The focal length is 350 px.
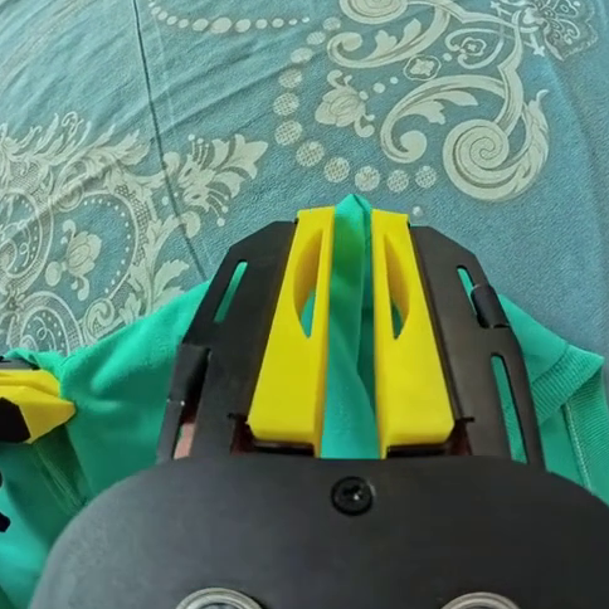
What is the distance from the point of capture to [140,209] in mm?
315

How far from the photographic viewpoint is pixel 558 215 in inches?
10.35

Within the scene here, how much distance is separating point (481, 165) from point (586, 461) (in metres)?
0.302

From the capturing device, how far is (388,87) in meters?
0.288

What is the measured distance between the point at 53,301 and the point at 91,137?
0.178 metres

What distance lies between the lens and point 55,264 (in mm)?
324

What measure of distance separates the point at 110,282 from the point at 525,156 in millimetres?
417

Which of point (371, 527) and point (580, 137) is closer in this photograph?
point (371, 527)

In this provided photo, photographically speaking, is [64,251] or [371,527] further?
[64,251]

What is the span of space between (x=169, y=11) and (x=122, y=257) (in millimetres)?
307

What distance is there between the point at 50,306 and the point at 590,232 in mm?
543

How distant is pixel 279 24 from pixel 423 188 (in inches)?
9.70

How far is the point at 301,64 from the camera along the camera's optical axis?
300 millimetres

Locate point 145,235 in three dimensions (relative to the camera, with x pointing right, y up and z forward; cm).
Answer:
(-15.2, 5.8, 31.3)

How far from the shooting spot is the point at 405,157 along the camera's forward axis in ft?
0.941

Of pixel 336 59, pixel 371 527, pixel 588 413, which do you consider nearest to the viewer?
pixel 371 527

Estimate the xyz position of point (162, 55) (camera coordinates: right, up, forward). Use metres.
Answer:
(-0.174, 0.268, 0.318)

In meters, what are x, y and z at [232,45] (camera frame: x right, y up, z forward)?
(-0.089, 0.272, 0.309)

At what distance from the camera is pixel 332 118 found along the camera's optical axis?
29.6 centimetres

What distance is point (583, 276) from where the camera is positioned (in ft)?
0.848

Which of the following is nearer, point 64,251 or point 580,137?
point 580,137

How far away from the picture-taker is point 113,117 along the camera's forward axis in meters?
0.321

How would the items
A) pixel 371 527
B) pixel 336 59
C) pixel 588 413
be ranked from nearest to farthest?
pixel 371 527
pixel 588 413
pixel 336 59
